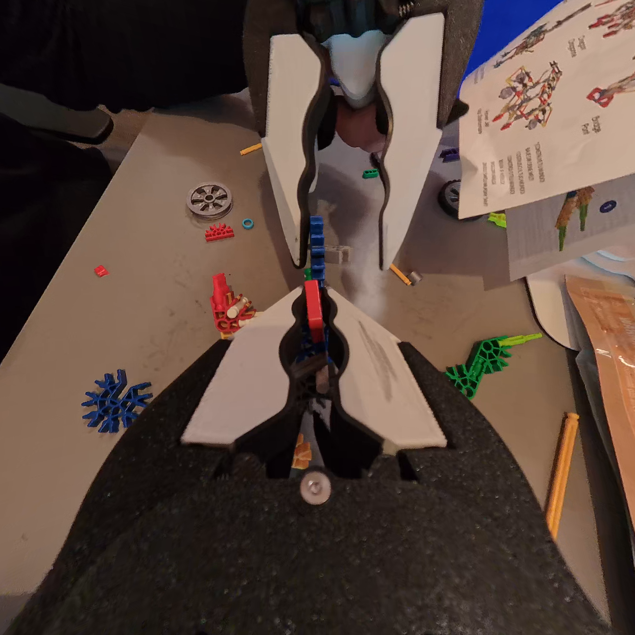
Of point (555, 298) and point (541, 448), nearest the camera position is point (541, 448).
Of point (340, 43) and point (456, 109), nearest the camera position is point (340, 43).
Of point (580, 161) and point (608, 259), nearest the camera position is point (580, 161).
